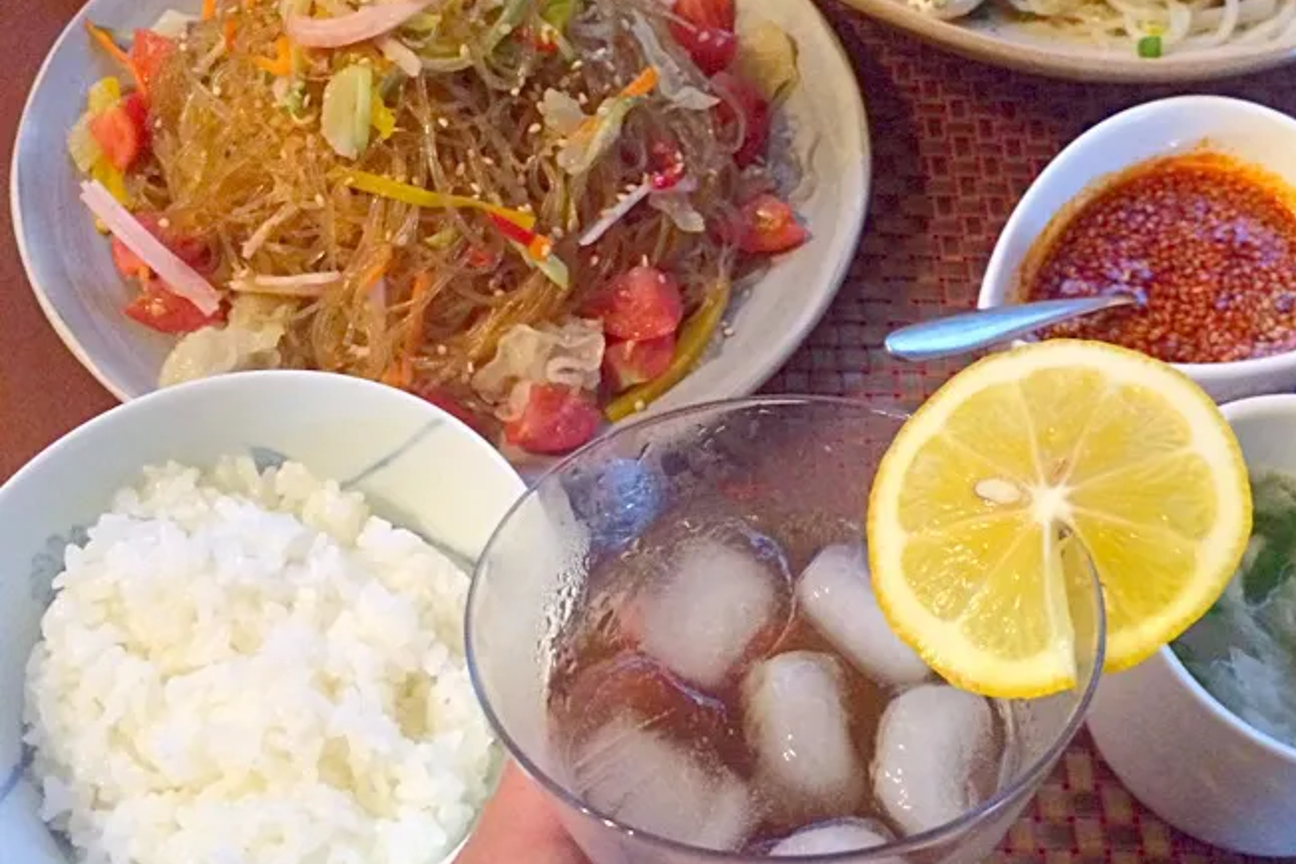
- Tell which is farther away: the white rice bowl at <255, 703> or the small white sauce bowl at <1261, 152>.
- The small white sauce bowl.
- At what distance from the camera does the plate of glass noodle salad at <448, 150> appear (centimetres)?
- 45.5 cm.
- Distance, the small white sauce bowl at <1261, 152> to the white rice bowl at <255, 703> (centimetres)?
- 26.3 cm.
